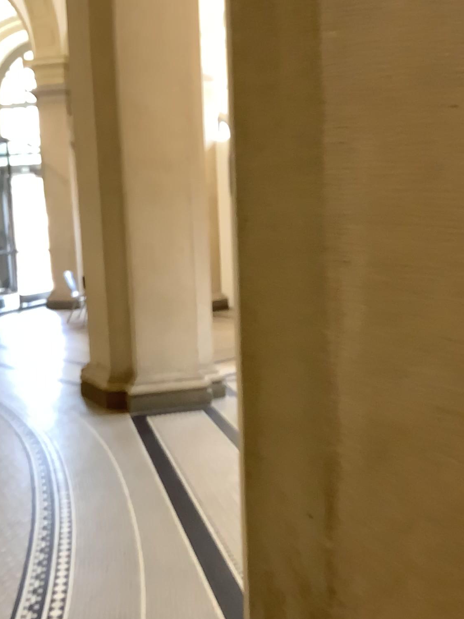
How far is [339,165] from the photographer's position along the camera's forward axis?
923mm

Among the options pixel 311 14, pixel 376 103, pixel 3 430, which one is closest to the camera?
pixel 376 103

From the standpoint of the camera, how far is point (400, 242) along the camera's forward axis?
0.91 meters

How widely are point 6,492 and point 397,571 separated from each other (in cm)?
327

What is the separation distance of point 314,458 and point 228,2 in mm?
812

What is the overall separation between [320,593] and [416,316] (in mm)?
596

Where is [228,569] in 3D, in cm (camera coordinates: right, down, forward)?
(-2, 112, 284)

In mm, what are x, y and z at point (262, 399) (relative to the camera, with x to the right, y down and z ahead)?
(56, 165, 1212)

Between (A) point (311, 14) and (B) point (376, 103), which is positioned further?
(A) point (311, 14)

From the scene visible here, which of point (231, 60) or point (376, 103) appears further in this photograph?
point (231, 60)

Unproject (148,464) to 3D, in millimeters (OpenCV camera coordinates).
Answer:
(-524, 972, 4161)

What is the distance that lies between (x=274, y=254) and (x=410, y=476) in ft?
1.44

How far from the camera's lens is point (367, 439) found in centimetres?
96

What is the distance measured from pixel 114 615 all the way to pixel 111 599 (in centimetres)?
11

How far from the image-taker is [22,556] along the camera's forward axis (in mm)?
3034

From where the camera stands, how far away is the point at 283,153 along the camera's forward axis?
3.72ft

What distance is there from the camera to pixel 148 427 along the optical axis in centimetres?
490

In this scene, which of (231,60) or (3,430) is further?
(3,430)

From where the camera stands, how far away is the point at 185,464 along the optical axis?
4153 millimetres

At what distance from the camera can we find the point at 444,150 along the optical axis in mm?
887

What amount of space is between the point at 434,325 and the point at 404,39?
383mm

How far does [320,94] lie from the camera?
1.11m

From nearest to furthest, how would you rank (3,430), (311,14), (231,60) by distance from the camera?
(311,14) < (231,60) < (3,430)
